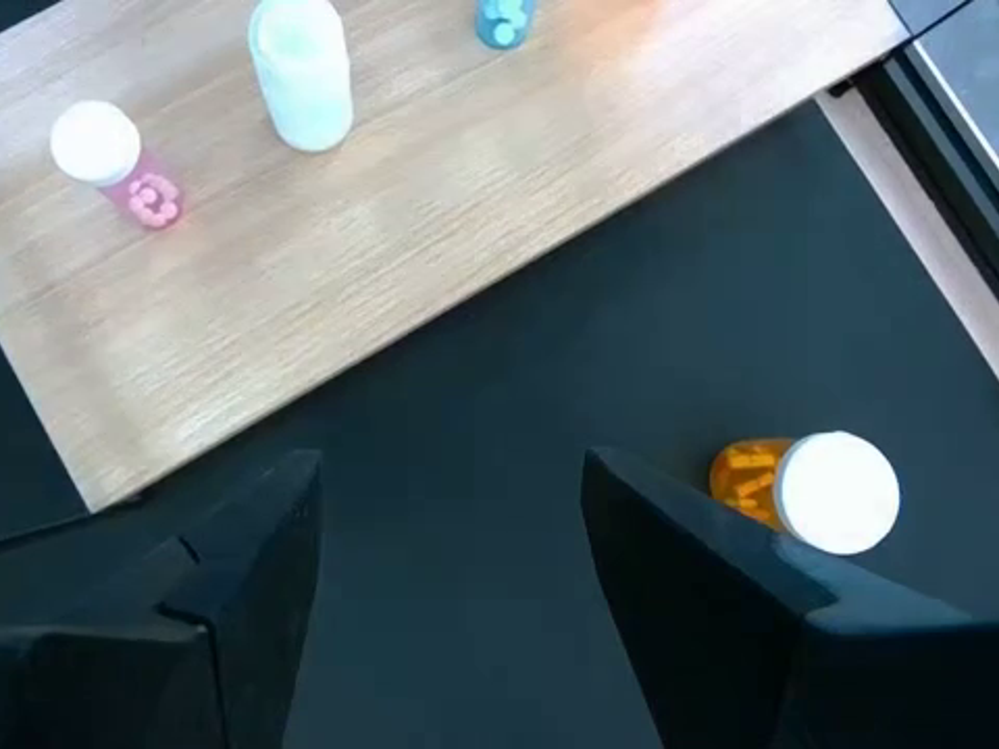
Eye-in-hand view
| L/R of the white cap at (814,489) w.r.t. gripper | right |
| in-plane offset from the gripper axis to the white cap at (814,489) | right by 14.3 cm / down by 7.2 cm |
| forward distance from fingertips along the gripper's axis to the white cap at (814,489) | 12.4 cm |
